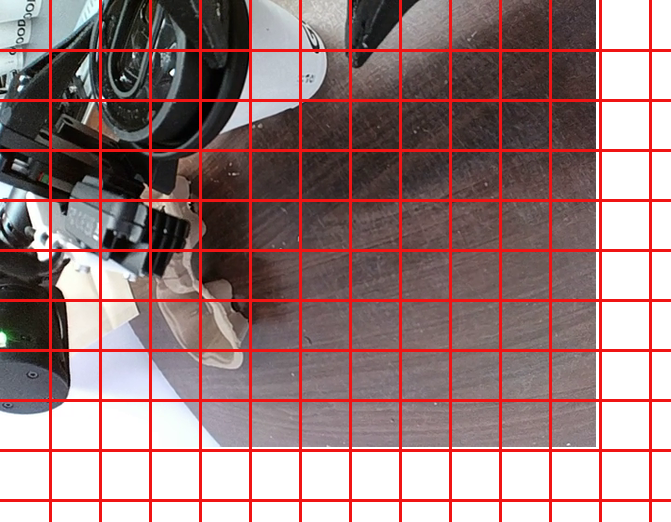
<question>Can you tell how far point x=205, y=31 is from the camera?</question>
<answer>Approximately 0.070 m</answer>
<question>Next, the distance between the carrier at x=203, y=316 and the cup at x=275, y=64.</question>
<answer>Approximately 0.285 m</answer>
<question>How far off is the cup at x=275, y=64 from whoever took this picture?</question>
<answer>Approximately 0.130 m</answer>
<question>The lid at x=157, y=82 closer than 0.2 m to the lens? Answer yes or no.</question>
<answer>Yes</answer>
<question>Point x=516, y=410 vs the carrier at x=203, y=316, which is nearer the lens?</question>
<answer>Point x=516, y=410</answer>
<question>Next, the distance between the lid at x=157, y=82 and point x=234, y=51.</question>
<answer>Approximately 0.029 m</answer>
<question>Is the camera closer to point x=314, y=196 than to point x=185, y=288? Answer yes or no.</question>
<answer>Yes</answer>
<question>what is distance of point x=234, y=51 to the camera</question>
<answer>Approximately 0.096 m</answer>
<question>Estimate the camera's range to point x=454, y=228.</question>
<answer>Approximately 0.176 m</answer>
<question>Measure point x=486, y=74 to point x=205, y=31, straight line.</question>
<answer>Approximately 0.150 m</answer>
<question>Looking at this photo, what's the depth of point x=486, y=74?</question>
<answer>Approximately 0.138 m</answer>
